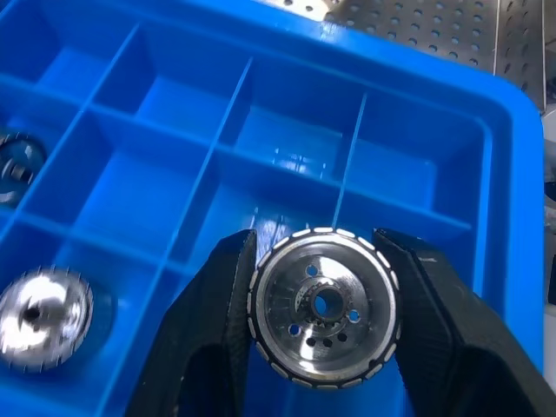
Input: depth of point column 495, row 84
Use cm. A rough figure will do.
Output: Depth: 14 centimetres.
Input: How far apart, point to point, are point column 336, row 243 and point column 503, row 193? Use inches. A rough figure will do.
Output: approx 3 inches
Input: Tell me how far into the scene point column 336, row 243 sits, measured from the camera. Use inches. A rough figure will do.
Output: That's 3 inches.
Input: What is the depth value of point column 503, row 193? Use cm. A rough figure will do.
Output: Somewhere near 13 centimetres.
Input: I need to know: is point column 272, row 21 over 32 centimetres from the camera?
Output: No
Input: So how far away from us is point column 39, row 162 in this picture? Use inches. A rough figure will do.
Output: About 6 inches from the camera.
